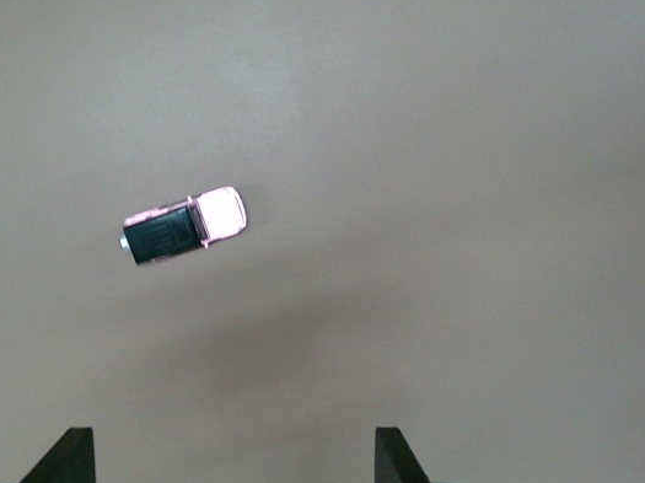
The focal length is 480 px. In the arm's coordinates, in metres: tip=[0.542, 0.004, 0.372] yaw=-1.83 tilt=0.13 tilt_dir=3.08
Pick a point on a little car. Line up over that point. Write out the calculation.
Little car: pixel (187, 225)
Going straight down, the gripper lands at: (248, 238)
Gap right in the image: about -0.062 m
Gap up in the image: about 0.022 m
Image right, in the arm's axes = (cos(yaw), sin(yaw)) = (cos(-1.83), sin(-1.83)) = (-0.256, -0.967)
Image up, in the arm's axes = (-sin(yaw), cos(yaw)) = (0.967, -0.256)
Move = gap right * image right + gap up * image up = -0.062 * (-0.256, -0.967) + 0.022 * (0.967, -0.256) = (0.037, 0.054) m
Target = tip + move = (0.542, 0.004) + (0.037, 0.054) = (0.579, 0.058) m
Length of the move = sqrt(0.037^2 + 0.054^2) = 0.065 m
Lined up before the move (within 0.02 m)? 0.065 >= 0.02, so no
